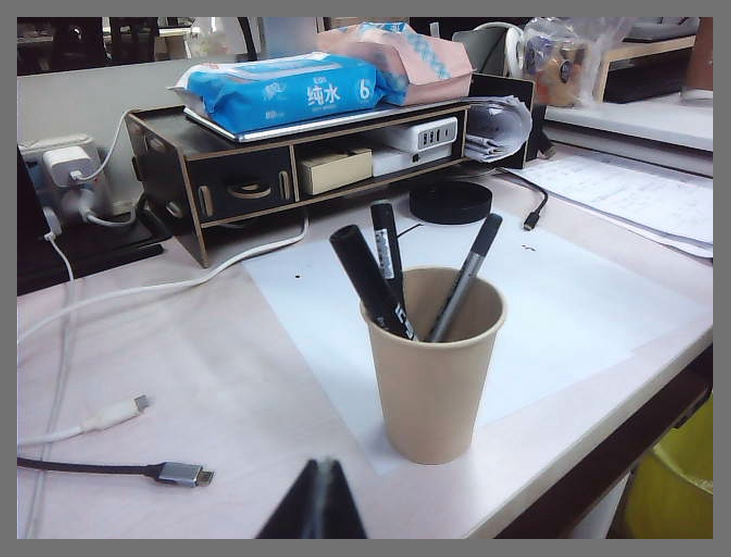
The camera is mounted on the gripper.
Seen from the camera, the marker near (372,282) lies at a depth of 23.3 cm.
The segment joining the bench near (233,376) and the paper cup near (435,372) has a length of 17.2 cm.
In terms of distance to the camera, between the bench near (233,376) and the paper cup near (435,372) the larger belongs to the bench.
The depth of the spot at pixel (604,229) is 53.9 cm.
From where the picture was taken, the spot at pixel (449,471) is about 27.4 cm away.
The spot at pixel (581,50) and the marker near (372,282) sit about 70.9 cm from each other.
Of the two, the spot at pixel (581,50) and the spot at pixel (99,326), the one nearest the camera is the spot at pixel (99,326).
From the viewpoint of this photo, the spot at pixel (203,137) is 49.0 cm away.
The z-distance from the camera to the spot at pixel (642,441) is 32.6 cm.
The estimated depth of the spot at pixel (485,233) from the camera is 26.8 cm.
